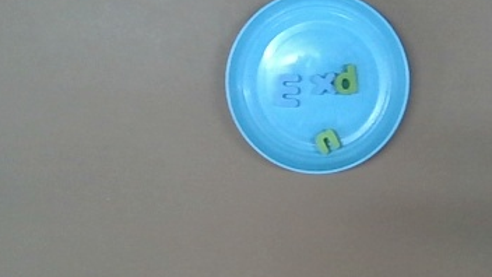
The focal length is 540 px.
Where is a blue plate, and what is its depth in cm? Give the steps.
Location: (263, 52)
Edges: (225, 82), (410, 82)
Apparent size = 410 - 225 = 185 px
True size ≈ 20.1 cm
Depth = focal length · true size / apparent size = 540 · 20.1 / 185 = 58.7 cm
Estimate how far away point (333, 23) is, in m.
0.59
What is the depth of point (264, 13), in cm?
58.4
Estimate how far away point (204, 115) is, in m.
0.62
